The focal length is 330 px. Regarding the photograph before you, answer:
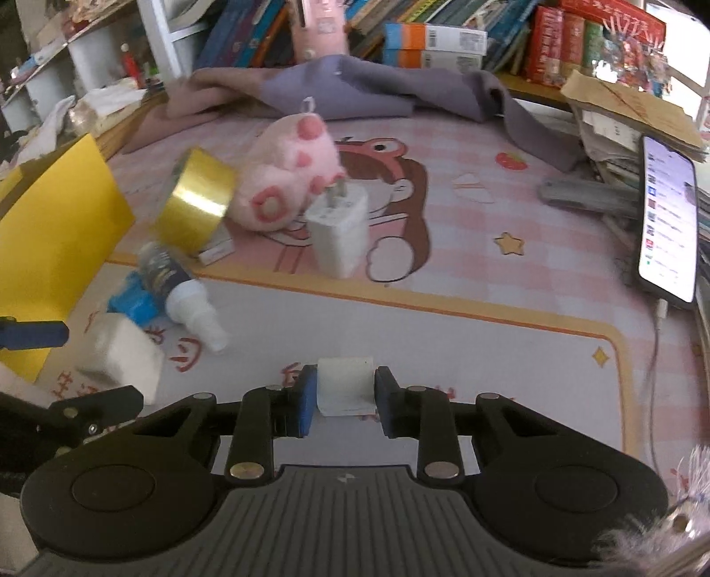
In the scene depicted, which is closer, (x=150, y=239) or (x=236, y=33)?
(x=150, y=239)

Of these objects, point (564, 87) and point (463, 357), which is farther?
point (564, 87)

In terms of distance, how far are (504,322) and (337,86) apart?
341mm

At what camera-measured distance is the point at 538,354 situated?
0.178 m

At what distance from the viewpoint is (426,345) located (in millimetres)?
192

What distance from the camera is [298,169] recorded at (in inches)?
9.27

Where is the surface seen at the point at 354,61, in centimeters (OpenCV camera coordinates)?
(1.3, -30.6, 35.2)

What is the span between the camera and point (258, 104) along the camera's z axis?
0.411m

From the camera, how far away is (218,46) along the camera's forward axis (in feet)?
1.566

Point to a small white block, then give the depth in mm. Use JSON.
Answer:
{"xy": [345, 386], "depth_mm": 131}

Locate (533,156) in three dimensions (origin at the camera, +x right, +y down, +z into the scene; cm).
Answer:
(21.6, -15.9, 30.9)

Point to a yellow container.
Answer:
(53, 231)

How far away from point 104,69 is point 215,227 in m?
0.926

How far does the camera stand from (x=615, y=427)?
0.139 m

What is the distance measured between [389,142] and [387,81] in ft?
0.339

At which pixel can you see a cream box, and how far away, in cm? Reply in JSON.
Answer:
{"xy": [120, 355], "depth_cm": 15.7}

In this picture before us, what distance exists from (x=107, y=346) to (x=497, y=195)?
0.322 m

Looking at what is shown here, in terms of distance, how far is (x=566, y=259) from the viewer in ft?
0.718

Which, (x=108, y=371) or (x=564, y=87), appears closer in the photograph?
(x=108, y=371)

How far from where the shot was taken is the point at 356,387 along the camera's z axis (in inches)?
5.12
